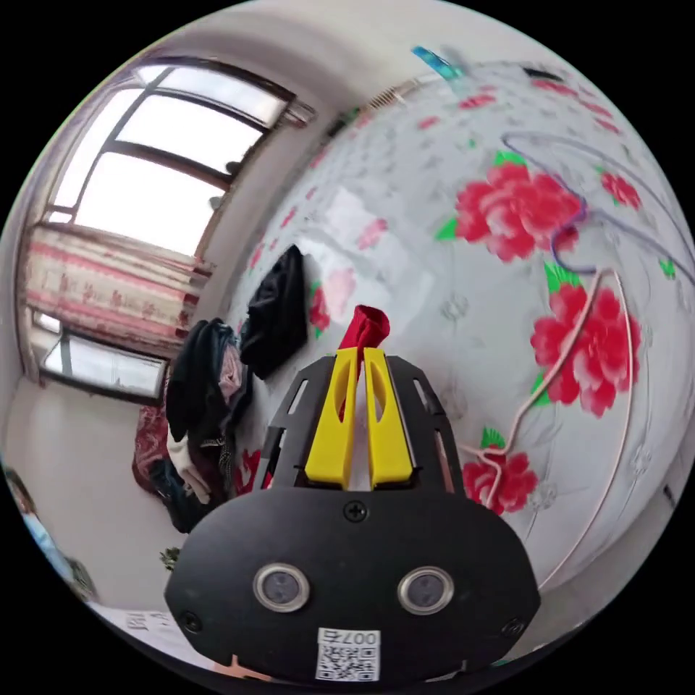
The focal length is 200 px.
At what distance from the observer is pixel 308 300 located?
18.14 inches

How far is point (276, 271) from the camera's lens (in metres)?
0.50

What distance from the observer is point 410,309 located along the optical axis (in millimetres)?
265

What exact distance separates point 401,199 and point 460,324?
288 millimetres

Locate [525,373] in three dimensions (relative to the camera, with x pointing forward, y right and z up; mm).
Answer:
(150, 171, -18)

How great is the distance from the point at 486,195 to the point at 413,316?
221 mm

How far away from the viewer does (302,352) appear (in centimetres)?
42.9

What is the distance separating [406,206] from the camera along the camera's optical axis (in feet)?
1.00

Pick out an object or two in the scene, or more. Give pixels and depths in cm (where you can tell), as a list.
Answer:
- bed [434, 239]: 25.4 cm
- hangers [570, 348]

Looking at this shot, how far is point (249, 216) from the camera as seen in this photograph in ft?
3.53

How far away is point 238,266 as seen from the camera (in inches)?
48.17

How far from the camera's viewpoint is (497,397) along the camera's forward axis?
0.544ft

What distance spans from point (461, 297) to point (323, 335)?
0.836 feet

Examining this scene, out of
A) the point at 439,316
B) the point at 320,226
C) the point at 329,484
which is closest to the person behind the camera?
the point at 329,484

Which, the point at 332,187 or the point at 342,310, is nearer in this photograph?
the point at 342,310

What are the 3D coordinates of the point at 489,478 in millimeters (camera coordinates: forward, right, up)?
(148, 140, -123)

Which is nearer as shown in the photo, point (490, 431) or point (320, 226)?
point (490, 431)

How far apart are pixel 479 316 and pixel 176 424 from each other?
746 millimetres
